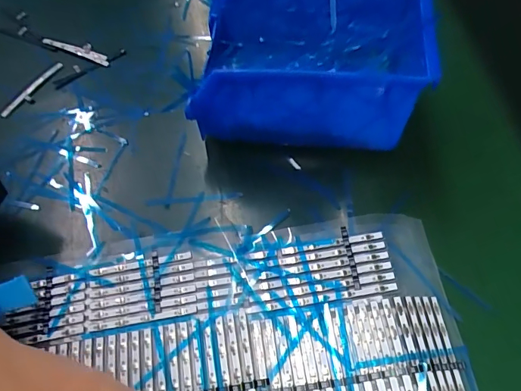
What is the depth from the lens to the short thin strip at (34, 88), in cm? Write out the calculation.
Edge pixels: (2, 118), (63, 64)
Physical size across the line of sight ≈ 6.1 cm
Size in the image = sqrt((63 - 2)^2 + (118 - 64)^2) = 81 px
Focal length ≈ 420 px
Depth = focal length * physical size / size in the image = 420 * 6.1 / 81 = 31.6 cm
